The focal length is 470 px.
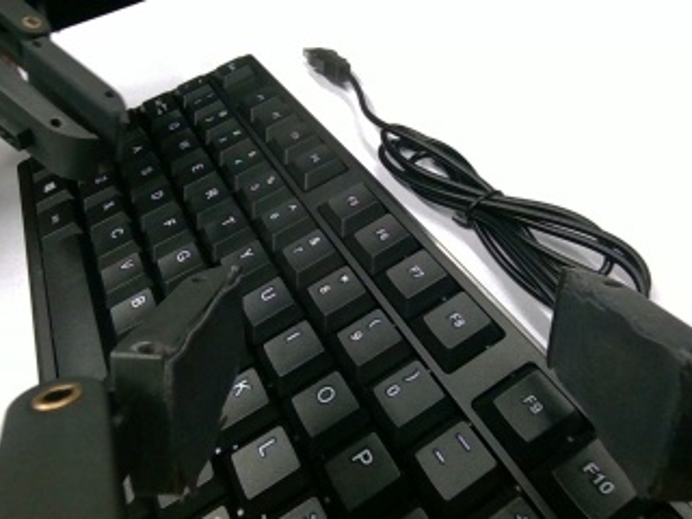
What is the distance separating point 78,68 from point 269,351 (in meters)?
0.121

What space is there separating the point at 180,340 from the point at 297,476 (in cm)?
6.1

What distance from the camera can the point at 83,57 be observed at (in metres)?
0.321

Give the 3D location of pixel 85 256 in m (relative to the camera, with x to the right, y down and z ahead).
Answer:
(-0.097, -0.001, 0.175)

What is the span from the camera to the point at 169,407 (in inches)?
2.44

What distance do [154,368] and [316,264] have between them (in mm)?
89

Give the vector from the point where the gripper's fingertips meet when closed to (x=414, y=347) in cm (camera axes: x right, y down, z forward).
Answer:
(0.9, 1.7, 1.5)

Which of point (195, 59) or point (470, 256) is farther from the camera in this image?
point (195, 59)

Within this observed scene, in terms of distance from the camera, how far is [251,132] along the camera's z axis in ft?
0.667

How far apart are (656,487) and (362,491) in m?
0.059

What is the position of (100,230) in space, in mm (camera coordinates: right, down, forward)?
(-94, -11, 180)

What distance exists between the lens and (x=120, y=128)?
16.2 cm

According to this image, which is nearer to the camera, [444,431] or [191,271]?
[444,431]

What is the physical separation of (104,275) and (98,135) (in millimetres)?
49

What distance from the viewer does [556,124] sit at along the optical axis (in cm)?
20.2

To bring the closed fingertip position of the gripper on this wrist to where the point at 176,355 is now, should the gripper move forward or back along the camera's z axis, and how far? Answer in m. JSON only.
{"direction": "back", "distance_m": 0.050}

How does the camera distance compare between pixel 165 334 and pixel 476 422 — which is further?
pixel 476 422

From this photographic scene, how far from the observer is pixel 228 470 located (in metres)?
0.116

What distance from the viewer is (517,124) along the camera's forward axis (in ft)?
0.676

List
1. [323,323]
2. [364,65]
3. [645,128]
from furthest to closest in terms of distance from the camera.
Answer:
1. [364,65]
2. [645,128]
3. [323,323]

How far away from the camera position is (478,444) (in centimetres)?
10.6

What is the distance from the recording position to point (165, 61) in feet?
0.973

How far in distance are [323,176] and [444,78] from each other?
104 millimetres

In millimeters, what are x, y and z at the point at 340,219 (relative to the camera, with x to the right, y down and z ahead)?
(-2, -13, 156)

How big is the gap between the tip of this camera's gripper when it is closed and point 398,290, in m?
0.023

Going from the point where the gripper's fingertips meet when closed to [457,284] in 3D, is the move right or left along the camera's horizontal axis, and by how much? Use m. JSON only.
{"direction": "right", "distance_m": 0.022}

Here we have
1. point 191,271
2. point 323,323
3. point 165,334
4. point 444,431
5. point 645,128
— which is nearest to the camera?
point 165,334
